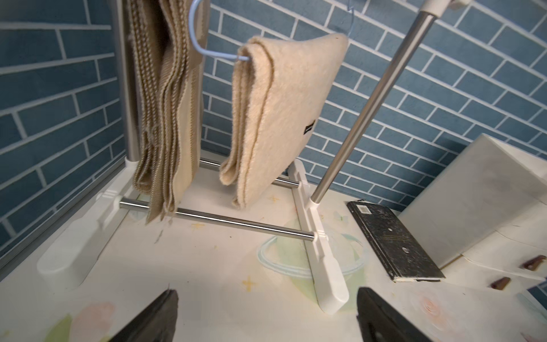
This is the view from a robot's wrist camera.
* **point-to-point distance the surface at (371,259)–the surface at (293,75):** 40 cm.
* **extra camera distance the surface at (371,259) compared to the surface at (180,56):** 27 cm.
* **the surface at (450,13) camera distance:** 40 cm.
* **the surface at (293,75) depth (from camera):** 22 cm.
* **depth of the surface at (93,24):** 32 cm.
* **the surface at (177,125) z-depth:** 18 cm.
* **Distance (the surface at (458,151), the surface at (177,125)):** 76 cm.
